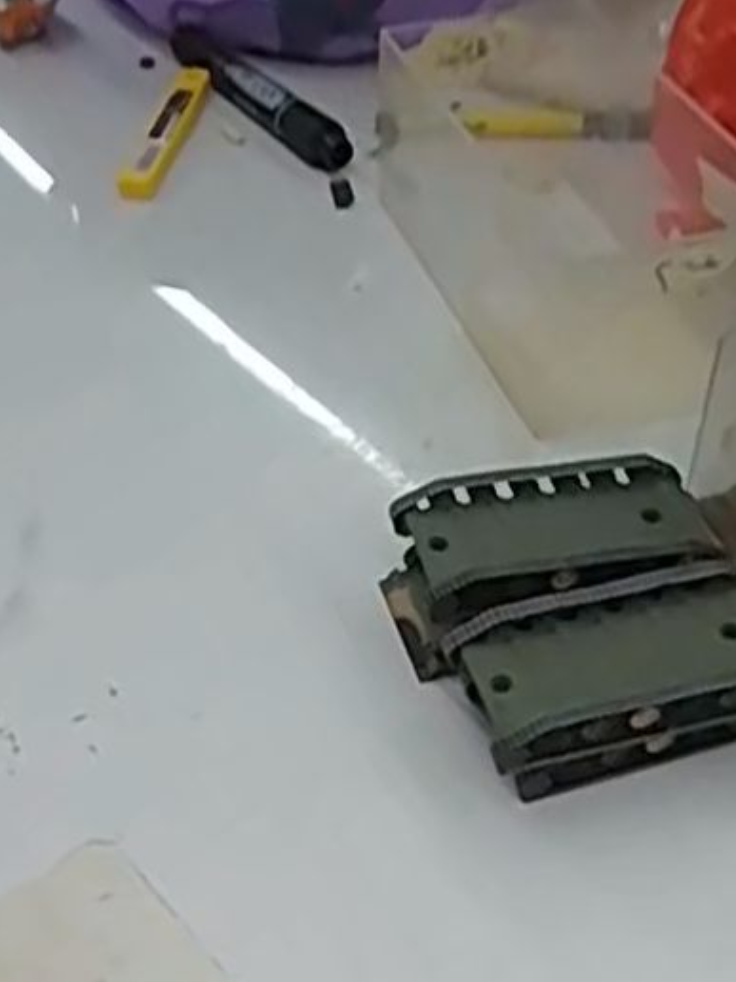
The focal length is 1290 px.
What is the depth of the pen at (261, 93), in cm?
60.3
